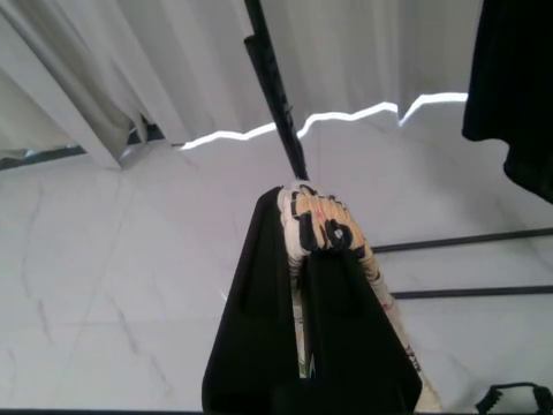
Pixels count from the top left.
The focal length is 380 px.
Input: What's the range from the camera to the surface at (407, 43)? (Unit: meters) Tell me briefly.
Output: The distance between the lens and the surface at (407, 43) is 1.249 m.
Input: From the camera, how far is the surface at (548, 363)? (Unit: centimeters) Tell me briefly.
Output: The z-distance from the camera to the surface at (548, 363) is 85.2 cm.
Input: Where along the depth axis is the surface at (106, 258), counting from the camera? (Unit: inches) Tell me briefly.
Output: The distance from the camera to the surface at (106, 258) is 53.4 in.
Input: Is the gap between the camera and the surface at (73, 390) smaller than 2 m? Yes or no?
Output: Yes
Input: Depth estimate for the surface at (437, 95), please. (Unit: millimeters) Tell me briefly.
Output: Along the camera's viewing axis, the surface at (437, 95) is 1446 mm out.
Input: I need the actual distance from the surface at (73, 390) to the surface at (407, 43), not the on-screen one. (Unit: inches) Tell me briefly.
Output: The 3D distance between the surface at (73, 390) and the surface at (407, 43) comes to 59.1 in.
